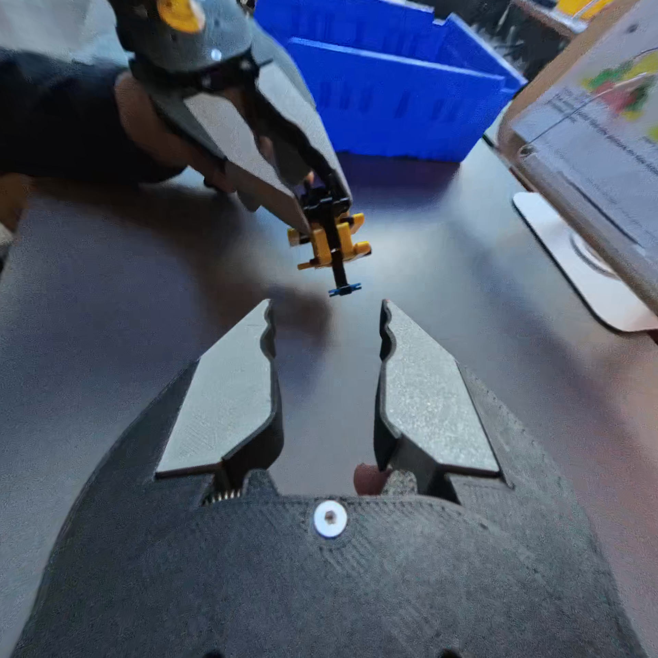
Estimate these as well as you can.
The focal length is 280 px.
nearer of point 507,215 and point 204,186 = point 204,186
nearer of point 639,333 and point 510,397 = point 510,397
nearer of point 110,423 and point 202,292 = point 110,423
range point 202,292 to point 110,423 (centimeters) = 10.7
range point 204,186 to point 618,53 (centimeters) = 41.2
